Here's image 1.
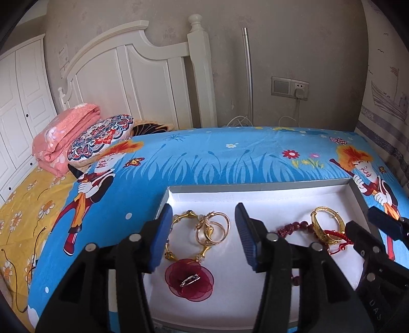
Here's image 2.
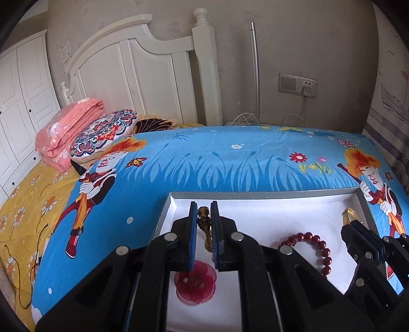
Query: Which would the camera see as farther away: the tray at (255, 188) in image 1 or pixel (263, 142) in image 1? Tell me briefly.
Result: Probably pixel (263, 142) in image 1.
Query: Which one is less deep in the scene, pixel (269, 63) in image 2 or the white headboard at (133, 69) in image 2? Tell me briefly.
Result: Pixel (269, 63) in image 2 is closer to the camera.
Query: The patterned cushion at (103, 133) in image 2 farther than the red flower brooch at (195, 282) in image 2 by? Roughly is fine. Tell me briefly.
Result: The patterned cushion at (103, 133) in image 2 is farther by 0.40 metres.
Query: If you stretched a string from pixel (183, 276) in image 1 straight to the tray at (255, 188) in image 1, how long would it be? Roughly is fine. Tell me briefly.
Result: Best guess: 0.14 metres.
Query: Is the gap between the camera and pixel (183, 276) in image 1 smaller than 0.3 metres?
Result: Yes
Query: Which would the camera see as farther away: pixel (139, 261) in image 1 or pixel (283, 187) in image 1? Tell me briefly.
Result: Looks like pixel (283, 187) in image 1.
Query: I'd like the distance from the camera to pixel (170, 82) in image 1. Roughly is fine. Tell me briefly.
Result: Estimated at 0.66 metres.
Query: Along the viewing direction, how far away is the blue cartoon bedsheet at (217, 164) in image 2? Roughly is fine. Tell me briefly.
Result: Roughly 0.28 metres.
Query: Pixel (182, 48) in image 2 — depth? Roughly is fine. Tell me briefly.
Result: Looks like 0.53 metres.
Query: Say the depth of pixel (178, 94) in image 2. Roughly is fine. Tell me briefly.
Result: 0.69 metres or so.
